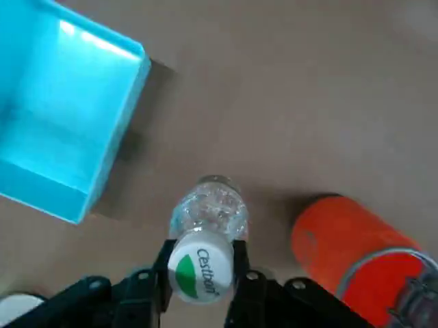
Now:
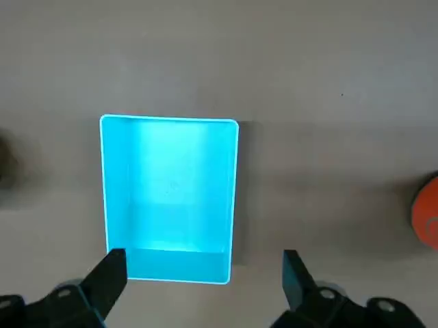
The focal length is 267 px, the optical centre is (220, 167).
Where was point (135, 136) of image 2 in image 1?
[36, 28]
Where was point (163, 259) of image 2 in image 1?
[18, 177]
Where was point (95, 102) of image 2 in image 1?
out of view
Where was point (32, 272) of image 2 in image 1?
out of view
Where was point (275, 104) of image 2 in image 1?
[200, 60]
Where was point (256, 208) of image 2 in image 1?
[143, 162]
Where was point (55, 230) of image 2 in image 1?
out of view
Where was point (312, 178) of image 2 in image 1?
[211, 153]
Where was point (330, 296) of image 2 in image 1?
on the gripper
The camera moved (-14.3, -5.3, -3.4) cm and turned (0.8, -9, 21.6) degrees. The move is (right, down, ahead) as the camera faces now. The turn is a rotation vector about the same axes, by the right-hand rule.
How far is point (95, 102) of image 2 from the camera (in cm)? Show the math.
In image 1: out of view, so can't triangulate
Estimated depth ~ 55.2 cm
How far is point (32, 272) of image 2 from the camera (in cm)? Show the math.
In image 1: out of view, so can't triangulate
Estimated depth ~ 63.9 cm
